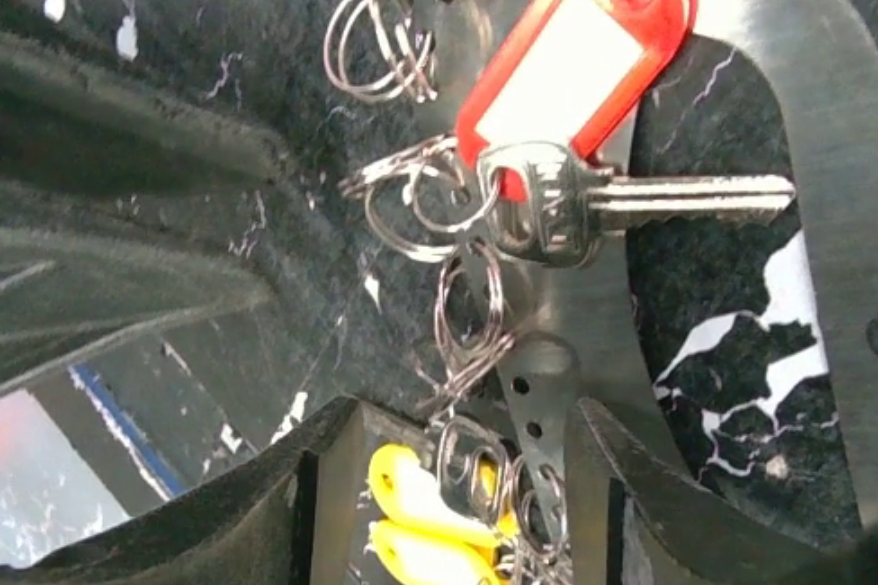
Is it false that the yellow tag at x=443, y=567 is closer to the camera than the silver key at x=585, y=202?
yes
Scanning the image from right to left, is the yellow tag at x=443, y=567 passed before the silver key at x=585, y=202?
no
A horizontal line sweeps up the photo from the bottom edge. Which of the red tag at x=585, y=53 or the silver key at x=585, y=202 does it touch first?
the silver key
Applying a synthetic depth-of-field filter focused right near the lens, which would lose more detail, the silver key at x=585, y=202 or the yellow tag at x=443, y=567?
the yellow tag
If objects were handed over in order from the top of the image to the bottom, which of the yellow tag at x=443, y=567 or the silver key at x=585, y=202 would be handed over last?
the yellow tag
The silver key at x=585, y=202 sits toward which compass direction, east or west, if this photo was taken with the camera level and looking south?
west
